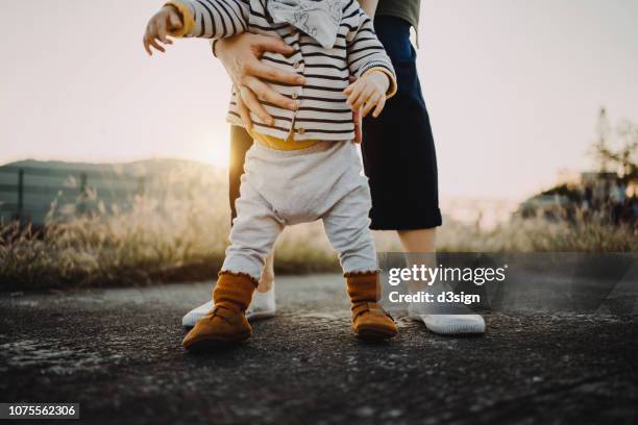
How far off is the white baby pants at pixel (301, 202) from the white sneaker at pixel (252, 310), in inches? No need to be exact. ~12in
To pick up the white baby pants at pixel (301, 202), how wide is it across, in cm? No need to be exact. ~24cm
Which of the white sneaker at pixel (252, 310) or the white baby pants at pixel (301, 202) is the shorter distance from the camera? The white baby pants
